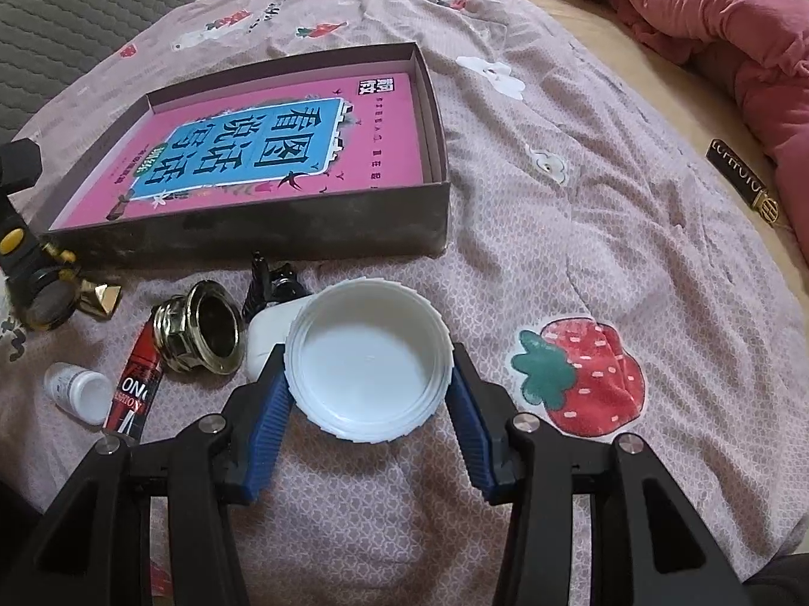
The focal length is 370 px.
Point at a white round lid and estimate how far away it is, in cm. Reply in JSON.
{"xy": [369, 366], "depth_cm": 10.5}
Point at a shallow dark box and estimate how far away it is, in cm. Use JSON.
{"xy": [267, 229], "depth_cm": 17.2}
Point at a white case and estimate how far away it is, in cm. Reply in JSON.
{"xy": [273, 324], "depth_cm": 15.6}
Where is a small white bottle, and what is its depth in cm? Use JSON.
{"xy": [79, 390], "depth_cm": 12.5}
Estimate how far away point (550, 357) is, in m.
0.133
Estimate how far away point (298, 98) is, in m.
0.307
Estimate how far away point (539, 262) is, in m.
0.160
